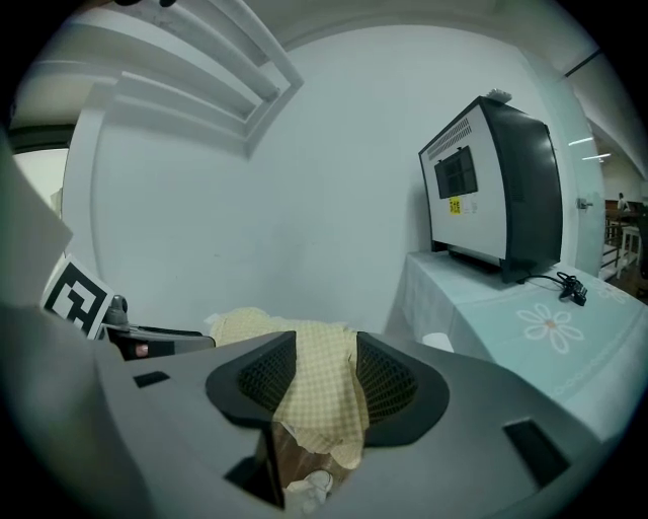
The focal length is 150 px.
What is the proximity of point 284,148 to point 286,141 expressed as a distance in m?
0.050

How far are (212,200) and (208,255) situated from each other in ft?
1.023

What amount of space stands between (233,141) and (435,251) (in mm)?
1413

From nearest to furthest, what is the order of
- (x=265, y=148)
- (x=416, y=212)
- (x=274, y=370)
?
1. (x=274, y=370)
2. (x=416, y=212)
3. (x=265, y=148)

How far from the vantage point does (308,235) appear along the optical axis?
3.111 ft

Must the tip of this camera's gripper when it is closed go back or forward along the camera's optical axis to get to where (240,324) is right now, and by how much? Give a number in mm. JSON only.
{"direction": "forward", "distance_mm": 81}

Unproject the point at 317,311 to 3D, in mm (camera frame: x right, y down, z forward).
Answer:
(-42, 379, 1056)

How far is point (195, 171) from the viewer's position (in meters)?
0.603

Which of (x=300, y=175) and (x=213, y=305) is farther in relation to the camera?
(x=300, y=175)

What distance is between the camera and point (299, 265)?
1.015m

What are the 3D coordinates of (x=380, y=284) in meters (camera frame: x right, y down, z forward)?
(0.340, 0.154, 0.875)

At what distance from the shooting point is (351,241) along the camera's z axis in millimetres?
872

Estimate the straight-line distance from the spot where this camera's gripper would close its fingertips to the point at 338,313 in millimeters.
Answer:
963

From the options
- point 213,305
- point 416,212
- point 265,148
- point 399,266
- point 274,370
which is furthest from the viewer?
point 265,148

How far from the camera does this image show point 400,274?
2.705 ft

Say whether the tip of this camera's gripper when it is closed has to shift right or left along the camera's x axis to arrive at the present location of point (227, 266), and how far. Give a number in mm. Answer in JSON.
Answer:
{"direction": "left", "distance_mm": 534}

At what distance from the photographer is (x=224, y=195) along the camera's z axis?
78.3 cm

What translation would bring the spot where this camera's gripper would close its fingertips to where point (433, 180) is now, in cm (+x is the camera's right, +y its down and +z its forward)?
(45.4, -36.7, 39.4)

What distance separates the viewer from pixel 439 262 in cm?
54.4

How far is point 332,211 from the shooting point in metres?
0.866

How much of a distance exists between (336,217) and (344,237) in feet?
0.417

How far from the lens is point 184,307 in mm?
527

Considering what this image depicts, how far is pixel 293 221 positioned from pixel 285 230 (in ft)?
0.283

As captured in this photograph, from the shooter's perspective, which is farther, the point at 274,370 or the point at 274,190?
the point at 274,190

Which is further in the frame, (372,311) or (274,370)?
(372,311)

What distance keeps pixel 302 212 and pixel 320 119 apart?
0.605 meters

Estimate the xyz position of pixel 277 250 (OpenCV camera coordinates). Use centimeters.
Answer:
(-31.7, -5.4, 104.1)
